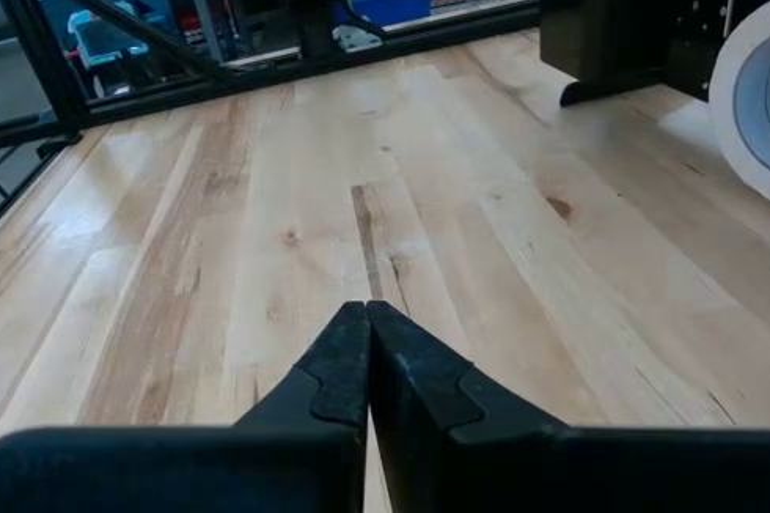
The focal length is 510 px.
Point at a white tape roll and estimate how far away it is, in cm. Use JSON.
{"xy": [767, 142], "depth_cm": 29.5}
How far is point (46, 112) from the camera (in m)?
0.756
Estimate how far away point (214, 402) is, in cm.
26.6
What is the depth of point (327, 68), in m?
0.694
